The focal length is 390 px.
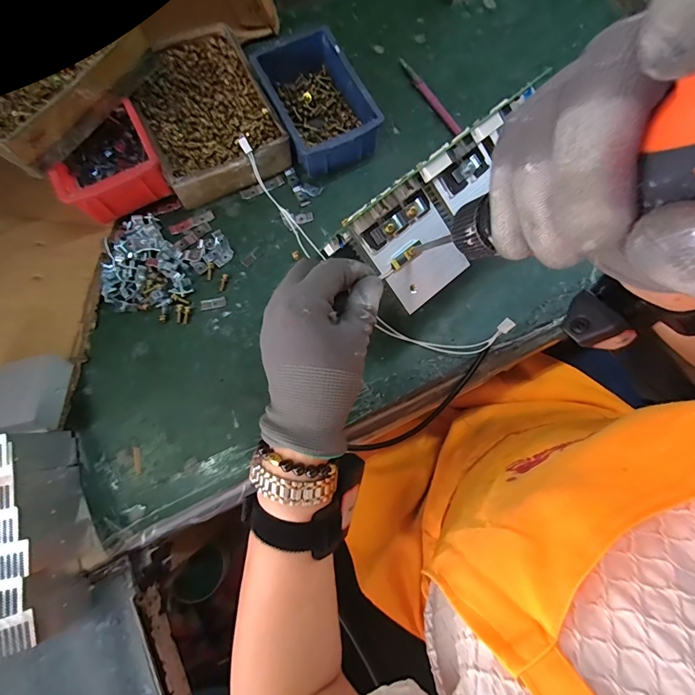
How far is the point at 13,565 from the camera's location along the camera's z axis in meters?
0.292

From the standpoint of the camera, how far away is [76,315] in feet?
1.301

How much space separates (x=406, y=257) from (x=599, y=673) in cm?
25.7

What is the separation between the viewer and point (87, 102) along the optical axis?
364 mm

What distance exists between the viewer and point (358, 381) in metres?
0.272

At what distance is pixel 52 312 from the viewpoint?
394 millimetres

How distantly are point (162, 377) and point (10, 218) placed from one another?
0.798 feet

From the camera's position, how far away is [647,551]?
179 millimetres

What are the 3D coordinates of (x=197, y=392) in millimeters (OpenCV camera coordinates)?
(-148, 45, 388)

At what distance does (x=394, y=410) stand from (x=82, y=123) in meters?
0.405

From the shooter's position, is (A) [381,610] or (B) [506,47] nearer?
(A) [381,610]

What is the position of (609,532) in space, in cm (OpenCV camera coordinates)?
(11.6, 8.2, 17.4)

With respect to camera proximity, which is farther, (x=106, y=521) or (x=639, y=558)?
(x=106, y=521)

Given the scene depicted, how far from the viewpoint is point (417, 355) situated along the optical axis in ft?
1.314

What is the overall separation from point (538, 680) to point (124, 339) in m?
0.412

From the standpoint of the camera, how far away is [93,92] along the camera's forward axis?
36.7 cm

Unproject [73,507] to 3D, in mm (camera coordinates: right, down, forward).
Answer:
(-250, 146, 359)

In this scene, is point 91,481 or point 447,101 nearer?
point 91,481

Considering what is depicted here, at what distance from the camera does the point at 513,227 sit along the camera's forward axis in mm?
149

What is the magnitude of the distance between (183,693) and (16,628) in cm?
16.0

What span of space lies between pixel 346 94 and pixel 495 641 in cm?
50.2

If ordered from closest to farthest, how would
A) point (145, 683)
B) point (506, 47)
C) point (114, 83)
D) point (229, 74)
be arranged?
point (145, 683), point (114, 83), point (229, 74), point (506, 47)

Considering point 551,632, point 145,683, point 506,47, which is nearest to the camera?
point 551,632
